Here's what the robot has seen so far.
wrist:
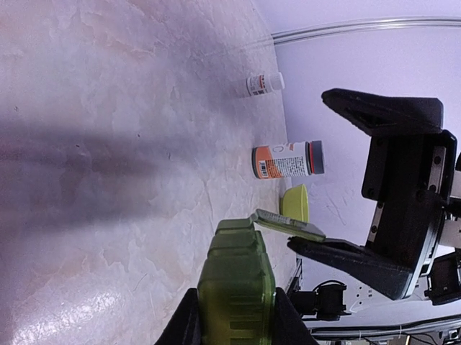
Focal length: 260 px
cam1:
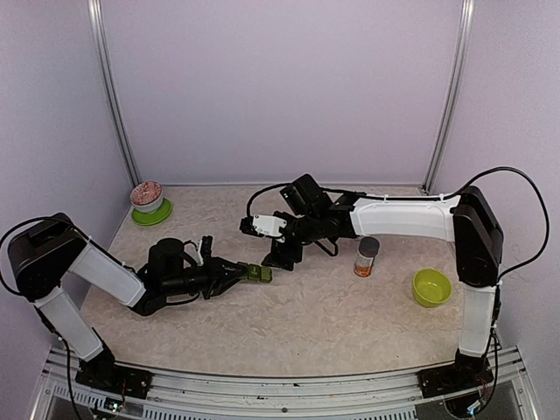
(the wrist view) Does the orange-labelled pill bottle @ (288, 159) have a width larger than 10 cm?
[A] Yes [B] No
[B]
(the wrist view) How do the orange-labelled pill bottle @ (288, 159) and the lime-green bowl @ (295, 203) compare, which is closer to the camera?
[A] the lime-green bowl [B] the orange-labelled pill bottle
[B]
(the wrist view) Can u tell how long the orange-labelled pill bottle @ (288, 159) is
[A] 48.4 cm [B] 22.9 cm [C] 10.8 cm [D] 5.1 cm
[C]
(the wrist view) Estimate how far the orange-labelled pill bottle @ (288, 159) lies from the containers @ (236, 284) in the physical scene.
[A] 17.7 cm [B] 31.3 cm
[B]
